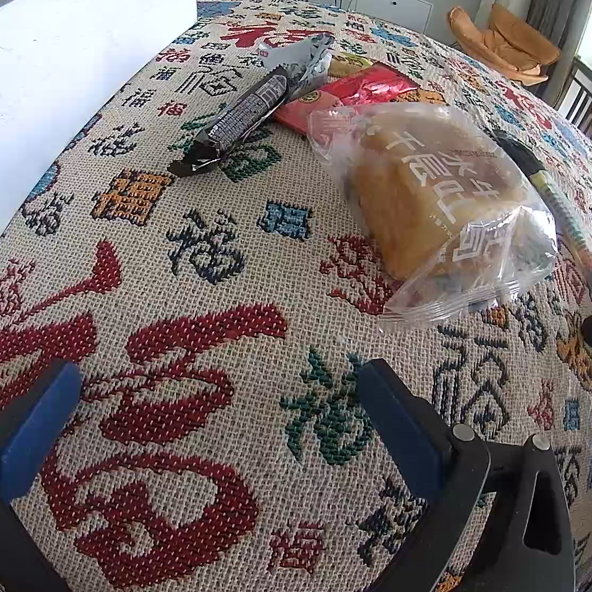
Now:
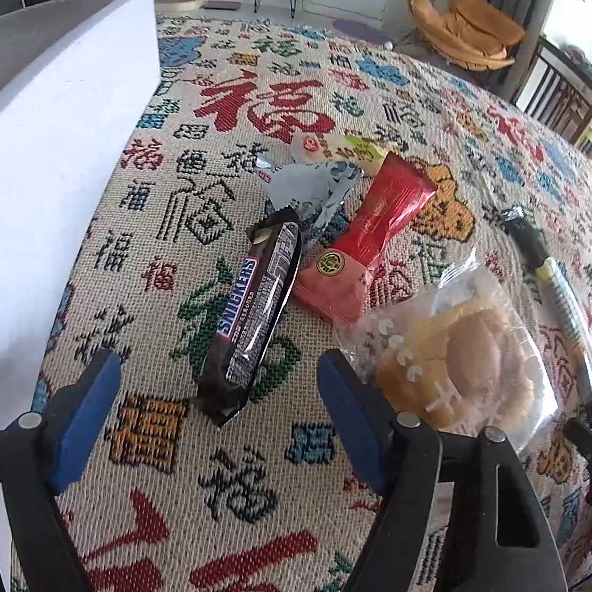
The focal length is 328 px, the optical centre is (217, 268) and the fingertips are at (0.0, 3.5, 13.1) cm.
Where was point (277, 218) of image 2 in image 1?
[270, 74]
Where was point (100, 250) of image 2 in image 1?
[128, 98]
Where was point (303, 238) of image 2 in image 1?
[291, 90]
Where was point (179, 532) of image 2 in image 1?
[132, 281]
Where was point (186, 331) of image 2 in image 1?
[185, 136]
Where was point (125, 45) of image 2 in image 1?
out of view
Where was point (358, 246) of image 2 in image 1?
[334, 88]
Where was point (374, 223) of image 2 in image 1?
[350, 80]
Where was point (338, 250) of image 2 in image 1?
[317, 90]
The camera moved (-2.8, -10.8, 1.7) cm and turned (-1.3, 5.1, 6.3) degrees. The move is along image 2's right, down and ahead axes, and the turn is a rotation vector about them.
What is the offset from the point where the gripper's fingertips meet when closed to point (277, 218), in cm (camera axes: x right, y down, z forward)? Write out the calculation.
Match in image 1: (270, 74)
Lens distortion: too large to triangulate
Estimated depth ≈ 16.8 cm
Right of the camera = (x − centre x) × depth ÷ focal length = (277 − 217) × 16.8 ÷ 328 = 3.1 cm
Down from the camera = (y − centre y) × depth ÷ focal length = (218 − 268) × 16.8 ÷ 328 = -2.6 cm
From the fingertips = (right, down, depth) − fingertips = (3.1, -2.6, 16.8) − (0.0, 3.5, 13.1) = (3.1, -6.1, 3.7) cm
Would the fingertips close on that exact spot? no
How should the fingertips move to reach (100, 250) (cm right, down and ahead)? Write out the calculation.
Match in image 1: (128, 98)
Lens distortion: too large to triangulate
Estimated depth ≈ 17.9 cm
Right of the camera ≈ -6.7 cm
Down from the camera ≈ -1.0 cm
From the fingertips = (right, down, depth) − fingertips = (-6.7, -1.0, 17.9) − (0.0, 3.5, 13.1) = (-6.7, -4.5, 4.8) cm
Would the fingertips close on that exact spot? no
